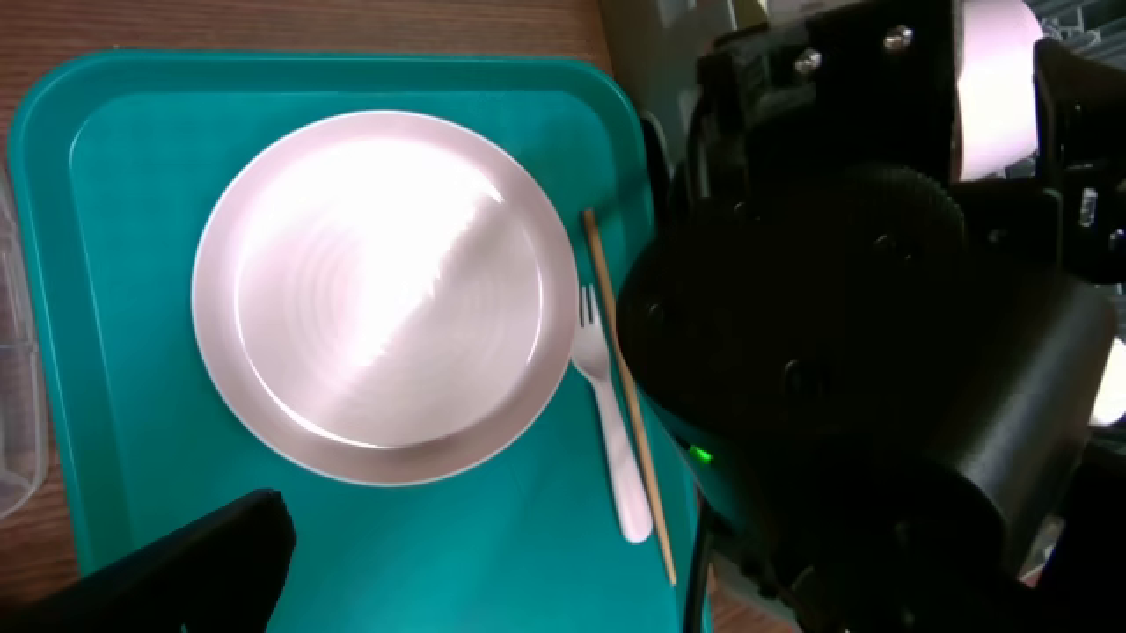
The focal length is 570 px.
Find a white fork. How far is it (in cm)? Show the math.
Pixel: (588, 350)
Edges: (581, 318), (639, 543)
Apparent size = √((639 - 581)² + (543 - 318)²) = 232 px
Real size ≈ 14.1 cm
Distance from the camera = focal length · real size / apparent size = 570 · 14.1 / 232 = 34.6 cm
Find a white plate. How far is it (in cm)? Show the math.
Pixel: (384, 282)
Edges: (192, 298), (576, 298)
Apparent size = 576 - 192 = 384 px
Real size ≈ 18.4 cm
Distance from the camera = focal length · real size / apparent size = 570 · 18.4 / 384 = 27.3 cm
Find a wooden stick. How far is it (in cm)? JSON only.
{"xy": [588, 213], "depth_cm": 33.9}
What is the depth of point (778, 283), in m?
0.091
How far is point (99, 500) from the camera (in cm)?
24.7
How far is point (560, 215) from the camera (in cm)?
33.7
